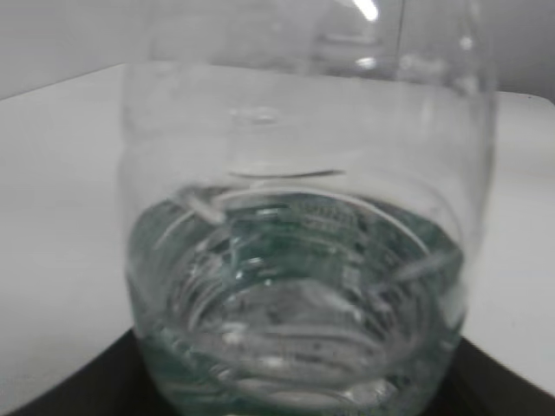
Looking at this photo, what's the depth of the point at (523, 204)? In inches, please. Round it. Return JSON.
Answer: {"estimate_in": 12}
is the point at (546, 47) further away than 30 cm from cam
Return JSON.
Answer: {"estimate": true}
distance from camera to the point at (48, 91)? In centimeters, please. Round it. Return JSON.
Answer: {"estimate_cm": 51}
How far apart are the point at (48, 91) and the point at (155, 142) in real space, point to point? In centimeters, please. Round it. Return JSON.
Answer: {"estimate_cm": 22}
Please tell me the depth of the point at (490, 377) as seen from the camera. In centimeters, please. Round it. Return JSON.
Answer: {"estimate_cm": 8}
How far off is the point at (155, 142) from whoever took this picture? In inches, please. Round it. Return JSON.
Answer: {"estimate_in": 15}
